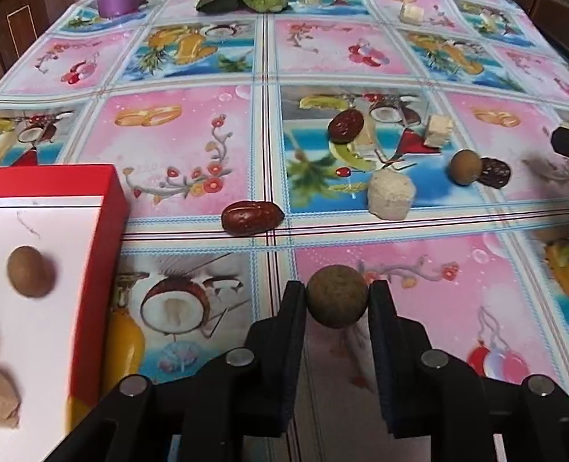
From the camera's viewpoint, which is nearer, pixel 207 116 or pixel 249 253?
pixel 249 253

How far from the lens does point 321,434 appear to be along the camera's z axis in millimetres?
125

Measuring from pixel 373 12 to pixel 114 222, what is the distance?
410 mm

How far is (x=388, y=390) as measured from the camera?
0.07 metres

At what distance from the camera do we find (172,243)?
17.9 centimetres

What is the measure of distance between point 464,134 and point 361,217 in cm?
12.7

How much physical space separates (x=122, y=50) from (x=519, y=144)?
0.40 m

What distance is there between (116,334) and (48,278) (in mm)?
45

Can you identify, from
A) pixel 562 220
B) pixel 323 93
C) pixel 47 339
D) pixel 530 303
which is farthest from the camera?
pixel 323 93

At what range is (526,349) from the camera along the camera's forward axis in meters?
0.14

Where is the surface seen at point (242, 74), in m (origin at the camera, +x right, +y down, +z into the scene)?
(-0.039, -0.130, 0.274)

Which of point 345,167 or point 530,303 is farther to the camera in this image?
point 345,167

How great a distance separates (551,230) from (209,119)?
9.94 inches

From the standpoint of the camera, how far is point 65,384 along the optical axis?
0.400 ft

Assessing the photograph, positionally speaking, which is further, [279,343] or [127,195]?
[127,195]

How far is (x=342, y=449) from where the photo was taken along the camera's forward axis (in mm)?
121

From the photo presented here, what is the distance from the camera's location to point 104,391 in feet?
0.43

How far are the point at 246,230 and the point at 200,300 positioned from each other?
0.04 m

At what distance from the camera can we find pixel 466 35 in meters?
0.38

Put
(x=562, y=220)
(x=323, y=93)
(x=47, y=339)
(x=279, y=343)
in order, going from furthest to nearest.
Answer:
1. (x=323, y=93)
2. (x=562, y=220)
3. (x=47, y=339)
4. (x=279, y=343)

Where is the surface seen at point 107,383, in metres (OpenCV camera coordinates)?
(-0.081, 0.068, 0.133)

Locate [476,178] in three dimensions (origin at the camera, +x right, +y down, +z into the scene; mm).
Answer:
(123, -33, 201)

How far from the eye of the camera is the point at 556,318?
5.91 inches
